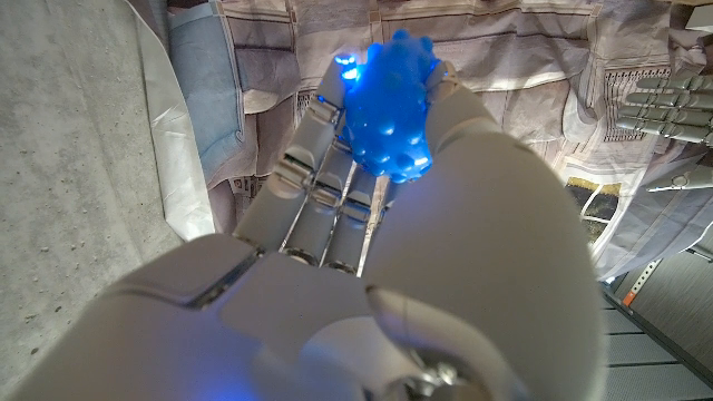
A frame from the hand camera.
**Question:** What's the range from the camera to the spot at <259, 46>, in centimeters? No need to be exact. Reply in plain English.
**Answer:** The distance between the lens and the spot at <259, 46> is 60 cm.

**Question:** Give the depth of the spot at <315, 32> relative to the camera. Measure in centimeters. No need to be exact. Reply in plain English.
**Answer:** The distance from the camera to the spot at <315, 32> is 55 cm.

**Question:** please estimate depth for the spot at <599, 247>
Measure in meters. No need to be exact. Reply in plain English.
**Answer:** In camera coordinates, the spot at <599, 247> has a depth of 0.89 m.

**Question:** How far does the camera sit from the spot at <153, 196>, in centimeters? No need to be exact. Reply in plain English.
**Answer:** The spot at <153, 196> has a depth from the camera of 62 cm.

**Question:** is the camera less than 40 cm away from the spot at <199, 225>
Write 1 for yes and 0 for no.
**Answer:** 0

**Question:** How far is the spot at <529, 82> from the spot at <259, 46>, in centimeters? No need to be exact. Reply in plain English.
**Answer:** The distance of the spot at <529, 82> from the spot at <259, 46> is about 70 cm.

